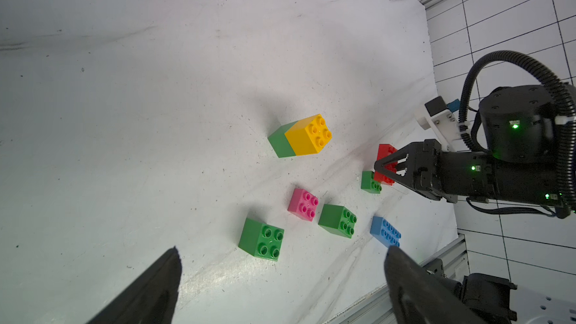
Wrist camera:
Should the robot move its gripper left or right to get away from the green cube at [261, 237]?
Right
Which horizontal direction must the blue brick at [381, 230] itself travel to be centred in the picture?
Left
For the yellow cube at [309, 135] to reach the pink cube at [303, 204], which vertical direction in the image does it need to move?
Down
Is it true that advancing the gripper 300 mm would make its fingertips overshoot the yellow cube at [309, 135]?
Yes
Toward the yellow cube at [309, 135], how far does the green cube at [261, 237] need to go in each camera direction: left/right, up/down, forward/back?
Right 52 mm, up 101 mm and forward 9 mm
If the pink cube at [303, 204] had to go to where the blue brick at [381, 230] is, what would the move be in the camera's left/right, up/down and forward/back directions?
Right 151 mm, down 73 mm and forward 98 mm
